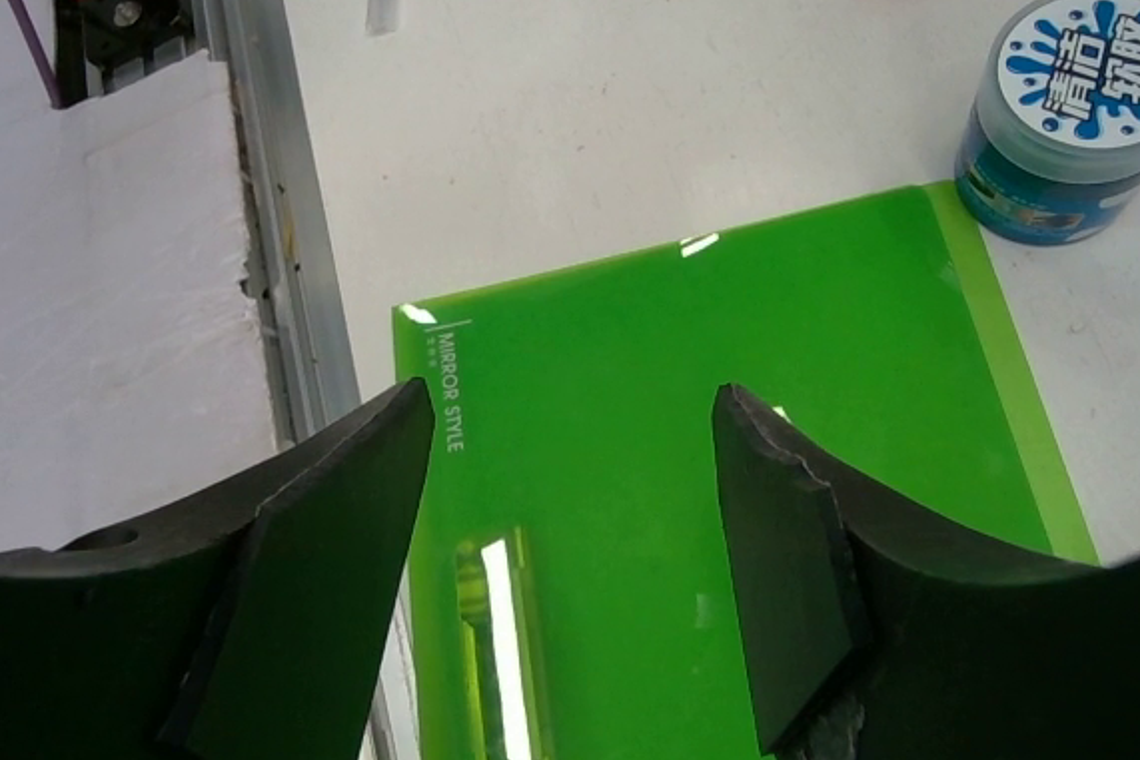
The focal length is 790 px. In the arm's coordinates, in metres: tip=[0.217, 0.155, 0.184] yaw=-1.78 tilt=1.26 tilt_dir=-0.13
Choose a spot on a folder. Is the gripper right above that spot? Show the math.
Folder: at (643, 465)
Where the gripper would land: (687, 509)
Error right in the image: about -0.016 m
Error up in the image: about 0.018 m
Image right, in the arm's axes = (cos(yaw), sin(yaw)) = (cos(-1.78), sin(-1.78)) = (-0.208, -0.978)
Image up, in the arm's axes = (-sin(yaw), cos(yaw)) = (0.978, -0.208)
Move = error right * image right + error up * image up = -0.016 * (-0.208, -0.978) + 0.018 * (0.978, -0.208) = (0.021, 0.012) m
Goal = tip + move = (0.217, 0.155) + (0.021, 0.012) = (0.238, 0.167) m
Length of the move = sqrt(0.021^2 + 0.012^2) = 0.024 m
Lined up (within 0.02 m)? 0.024 >= 0.02, so no
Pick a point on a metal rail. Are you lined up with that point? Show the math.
Metal rail: at (264, 126)
Where the gripper would land: (687, 509)
Error right in the image: about -0.232 m
Error up in the image: about 0.217 m
Image right, in the arm's axes = (cos(yaw), sin(yaw)) = (cos(-1.78), sin(-1.78)) = (-0.208, -0.978)
Image up, in the arm's axes = (-sin(yaw), cos(yaw)) = (0.978, -0.208)
Move = error right * image right + error up * image up = -0.232 * (-0.208, -0.978) + 0.217 * (0.978, -0.208) = (0.260, 0.182) m
Goal = tip + move = (0.217, 0.155) + (0.260, 0.182) = (0.477, 0.337) m
Length of the move = sqrt(0.260^2 + 0.182^2) = 0.317 m
Lined up (within 0.02 m)? 0.317 >= 0.02, so no
